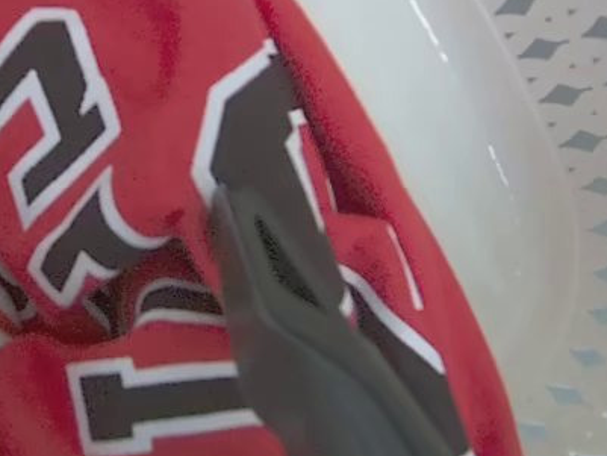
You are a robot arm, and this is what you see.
### Find the distance between pixel x=553, y=414 and the camera.
A. 8.9 cm
B. 18.0 cm
B.

### Tell me how far into the scene pixel x=568, y=414 sits, measured from the camera.
A. 9.6 cm
B. 17.9 cm
C. 2.8 cm
D. 5.2 cm
B.

### From where this photo was taken, how far away is pixel x=545, y=438?
A. 32.0 cm
B. 17.7 cm
B.

### please estimate depth for pixel x=575, y=437
A. 17.5 cm
B. 9.1 cm
A.

### Under 40 cm from the camera, pixel x=598, y=358?
A. Yes
B. No
A.

### Give me the range from the camera to pixel x=533, y=382.
A. 51.1 cm
B. 31.0 cm
C. 18.8 cm
D. 84.4 cm
C.

### How far is pixel x=598, y=358 from pixel x=533, y=382?
1.4 cm.

### Give the 3D distance separating pixel x=568, y=414 and pixel x=553, y=414.
0.3 cm.

